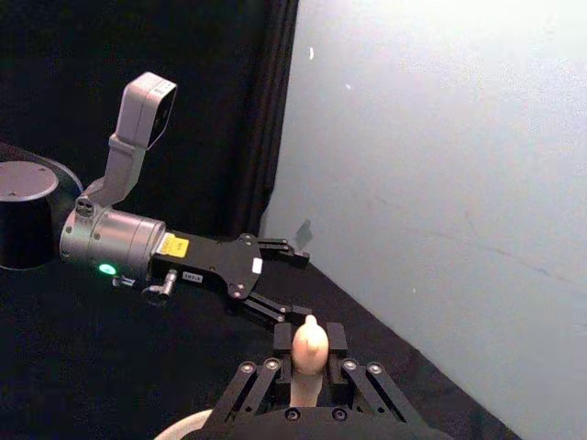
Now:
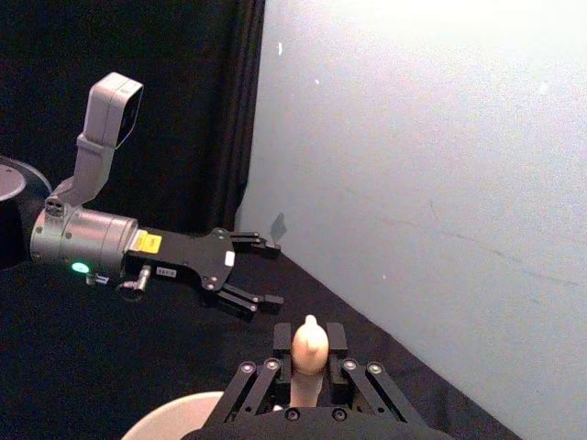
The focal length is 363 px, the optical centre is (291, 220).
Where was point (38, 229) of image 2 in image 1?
[68, 229]
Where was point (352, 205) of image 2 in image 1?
[382, 214]
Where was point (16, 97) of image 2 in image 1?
[53, 97]
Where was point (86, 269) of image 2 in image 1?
[113, 271]
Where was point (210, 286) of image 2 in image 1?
[236, 294]
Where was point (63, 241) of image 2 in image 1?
[92, 242]
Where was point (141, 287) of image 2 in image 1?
[167, 291]
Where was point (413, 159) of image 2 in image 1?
[449, 168]
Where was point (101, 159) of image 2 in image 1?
[132, 159]
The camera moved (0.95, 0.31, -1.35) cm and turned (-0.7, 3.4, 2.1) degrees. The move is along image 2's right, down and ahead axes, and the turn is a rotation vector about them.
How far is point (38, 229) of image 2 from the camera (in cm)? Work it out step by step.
Match in image 1: (68, 229)
Lens distortion: small
With the camera's turn undone = (68, 229) rotated by (0.7, -3.4, -2.1) degrees = (38, 234)
Shift in y = 234 − 229 = 5 px, too small to triangulate
Estimated depth ≈ 30.2 cm
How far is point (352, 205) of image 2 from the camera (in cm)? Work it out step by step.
Match in image 1: (382, 214)
Lens distortion: small
With the camera's turn undone = (382, 214) rotated by (0.7, -3.4, -2.1) degrees = (359, 207)
Shift in x = 359 − 352 = 7 px, too small to triangulate
Estimated depth ≈ 62.8 cm
